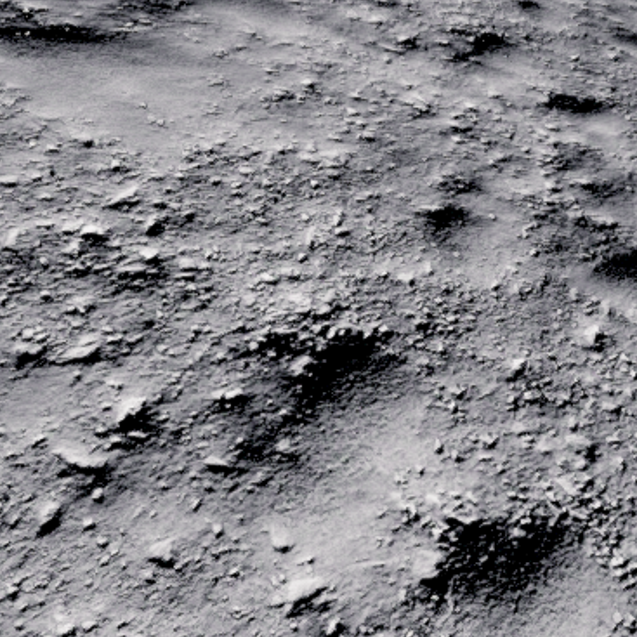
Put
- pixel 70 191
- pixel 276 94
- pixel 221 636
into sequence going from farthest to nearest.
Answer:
pixel 276 94
pixel 70 191
pixel 221 636

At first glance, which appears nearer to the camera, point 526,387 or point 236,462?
point 236,462

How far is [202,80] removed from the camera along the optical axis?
3.95 m

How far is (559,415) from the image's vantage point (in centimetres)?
248

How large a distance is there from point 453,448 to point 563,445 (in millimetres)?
536

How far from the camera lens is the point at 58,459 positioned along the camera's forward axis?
6.61 ft

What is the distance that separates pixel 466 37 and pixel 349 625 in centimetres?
510

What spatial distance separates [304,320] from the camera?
8.65 ft

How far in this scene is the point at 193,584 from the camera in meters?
1.77

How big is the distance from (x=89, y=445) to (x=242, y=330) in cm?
80

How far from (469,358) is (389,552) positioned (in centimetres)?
108

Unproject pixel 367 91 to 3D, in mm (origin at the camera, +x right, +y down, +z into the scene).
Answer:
(372, -1599, 4237)

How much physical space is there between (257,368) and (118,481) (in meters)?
0.72

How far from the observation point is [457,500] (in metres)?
2.11

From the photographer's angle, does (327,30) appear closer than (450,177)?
No

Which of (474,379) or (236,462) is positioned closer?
(236,462)

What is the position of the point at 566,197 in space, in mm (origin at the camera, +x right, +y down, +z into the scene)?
(1685, -797, 3760)

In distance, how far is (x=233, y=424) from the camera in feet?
7.23

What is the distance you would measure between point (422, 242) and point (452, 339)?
71 cm

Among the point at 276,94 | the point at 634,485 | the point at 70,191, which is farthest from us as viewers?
the point at 276,94

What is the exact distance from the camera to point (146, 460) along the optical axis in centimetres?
205

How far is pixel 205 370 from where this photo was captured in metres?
2.36

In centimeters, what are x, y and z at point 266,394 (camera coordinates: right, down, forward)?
(-21, 33, 232)
